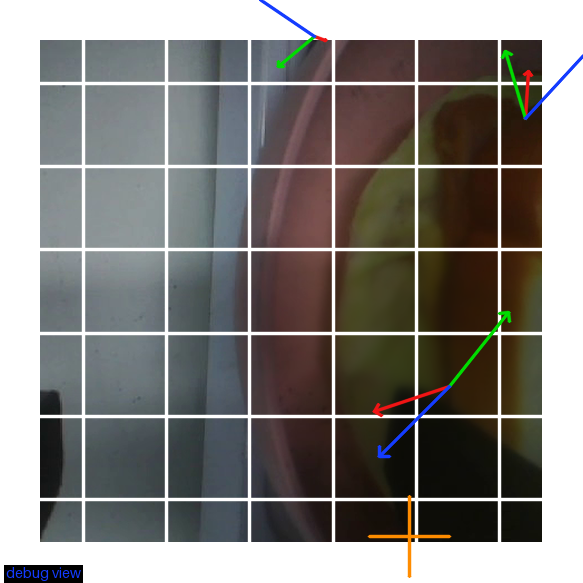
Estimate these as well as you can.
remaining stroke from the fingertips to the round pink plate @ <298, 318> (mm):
36
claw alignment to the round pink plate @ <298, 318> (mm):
right 21, up 10
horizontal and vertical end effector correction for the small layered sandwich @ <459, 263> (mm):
right 65, up 23
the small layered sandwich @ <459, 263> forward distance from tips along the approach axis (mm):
44
